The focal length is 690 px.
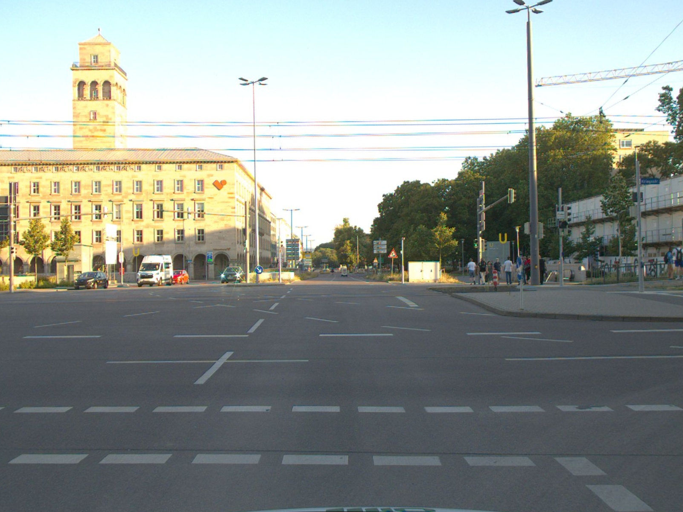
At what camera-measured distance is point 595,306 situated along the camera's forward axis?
17487mm

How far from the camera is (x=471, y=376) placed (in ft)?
29.2

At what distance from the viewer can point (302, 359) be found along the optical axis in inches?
410

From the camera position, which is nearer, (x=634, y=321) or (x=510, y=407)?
(x=510, y=407)

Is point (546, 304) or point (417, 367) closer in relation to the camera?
point (417, 367)

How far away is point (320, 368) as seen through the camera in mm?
9646

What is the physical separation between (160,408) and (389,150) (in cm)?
2136

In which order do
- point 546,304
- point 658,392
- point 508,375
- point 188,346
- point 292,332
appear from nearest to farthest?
point 658,392
point 508,375
point 188,346
point 292,332
point 546,304

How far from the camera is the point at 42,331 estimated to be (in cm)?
1507

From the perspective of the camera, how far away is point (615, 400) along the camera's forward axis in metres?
7.41

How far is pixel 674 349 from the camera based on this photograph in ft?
35.8

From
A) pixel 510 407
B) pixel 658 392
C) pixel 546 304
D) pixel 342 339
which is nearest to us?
pixel 510 407

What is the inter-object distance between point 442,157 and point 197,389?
23.6 m

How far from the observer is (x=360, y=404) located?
7343 mm

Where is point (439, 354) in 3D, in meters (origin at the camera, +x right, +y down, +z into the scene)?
(1.54, 1.48, 10.83)

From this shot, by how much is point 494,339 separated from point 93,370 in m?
6.86

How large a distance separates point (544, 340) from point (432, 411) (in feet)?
20.1

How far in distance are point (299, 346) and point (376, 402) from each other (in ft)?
15.5

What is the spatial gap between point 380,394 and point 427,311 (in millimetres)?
11142

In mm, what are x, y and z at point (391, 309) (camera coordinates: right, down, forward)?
(1438, 1443, 19694)

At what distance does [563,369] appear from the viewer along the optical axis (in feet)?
30.8

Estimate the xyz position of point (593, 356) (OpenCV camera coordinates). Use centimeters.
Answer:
(382, 144, 1041)
